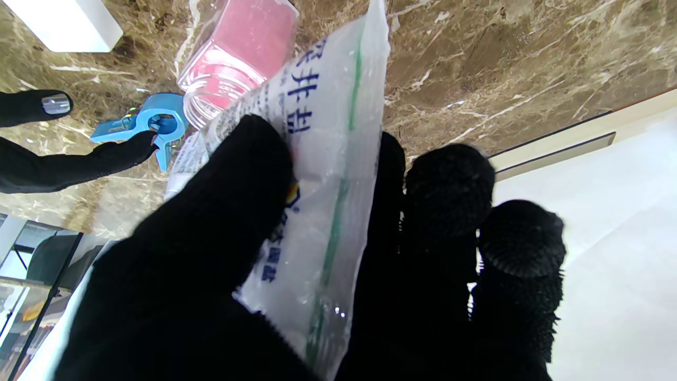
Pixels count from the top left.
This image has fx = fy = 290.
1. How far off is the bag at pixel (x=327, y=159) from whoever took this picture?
8.1 centimeters.
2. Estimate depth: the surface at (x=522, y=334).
9.0 centimeters.
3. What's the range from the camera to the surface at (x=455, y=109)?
36.8 centimeters.
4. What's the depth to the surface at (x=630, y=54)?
29.8 centimeters.
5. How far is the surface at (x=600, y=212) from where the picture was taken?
40.6 centimeters.
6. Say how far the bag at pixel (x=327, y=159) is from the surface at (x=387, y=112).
31.2 centimeters.
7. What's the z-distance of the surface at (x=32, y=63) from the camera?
30.1 centimeters.
